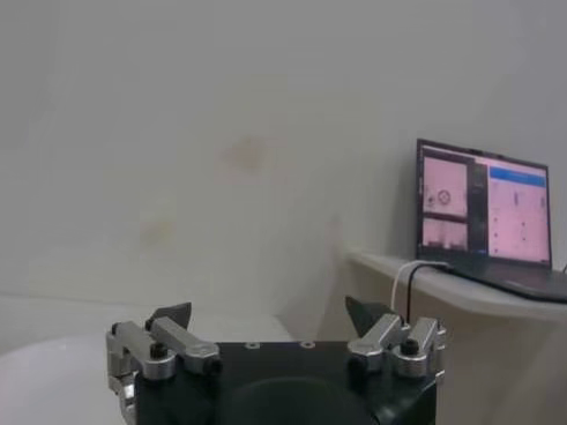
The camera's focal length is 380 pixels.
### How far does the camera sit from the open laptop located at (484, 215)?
85.1 cm

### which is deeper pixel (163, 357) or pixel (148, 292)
pixel (148, 292)

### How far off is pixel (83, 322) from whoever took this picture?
57.2 cm

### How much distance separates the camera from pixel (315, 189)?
79.2 cm

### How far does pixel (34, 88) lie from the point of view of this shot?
62.9 cm

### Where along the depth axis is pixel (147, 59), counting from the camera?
67.8 cm

